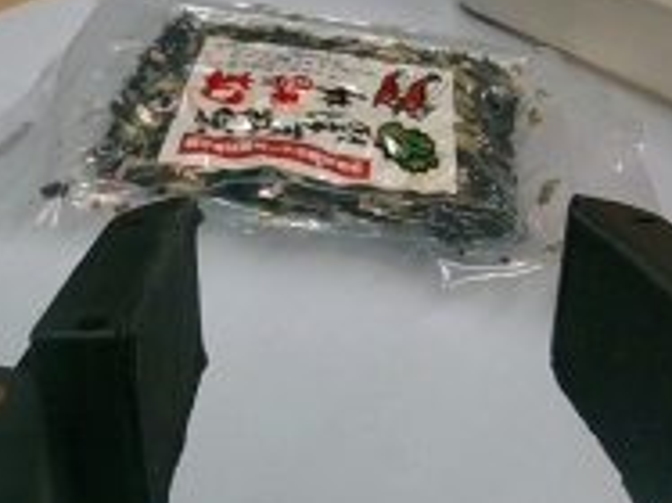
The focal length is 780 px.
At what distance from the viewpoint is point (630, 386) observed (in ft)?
0.30

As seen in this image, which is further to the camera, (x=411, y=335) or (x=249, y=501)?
(x=411, y=335)

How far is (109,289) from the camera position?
85 millimetres

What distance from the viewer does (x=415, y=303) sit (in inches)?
11.42

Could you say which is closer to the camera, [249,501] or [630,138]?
[249,501]

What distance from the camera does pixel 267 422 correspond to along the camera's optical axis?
0.810ft

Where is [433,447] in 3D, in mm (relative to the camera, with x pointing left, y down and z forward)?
(-31, 62, 246)

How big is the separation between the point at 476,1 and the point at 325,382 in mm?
272

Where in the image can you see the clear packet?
(307, 134)

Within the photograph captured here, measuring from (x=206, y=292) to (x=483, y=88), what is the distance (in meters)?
0.17

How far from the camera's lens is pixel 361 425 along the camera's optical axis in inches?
9.80

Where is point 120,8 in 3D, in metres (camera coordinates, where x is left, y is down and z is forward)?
(0.108, -0.120, 0.395)

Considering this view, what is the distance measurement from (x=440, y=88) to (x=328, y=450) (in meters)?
0.20

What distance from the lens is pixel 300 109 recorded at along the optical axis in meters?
0.34

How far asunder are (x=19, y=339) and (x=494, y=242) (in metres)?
0.17

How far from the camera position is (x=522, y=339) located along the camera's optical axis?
28.3 centimetres

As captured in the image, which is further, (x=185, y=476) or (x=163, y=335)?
(x=185, y=476)

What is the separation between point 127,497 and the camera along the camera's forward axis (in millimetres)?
82
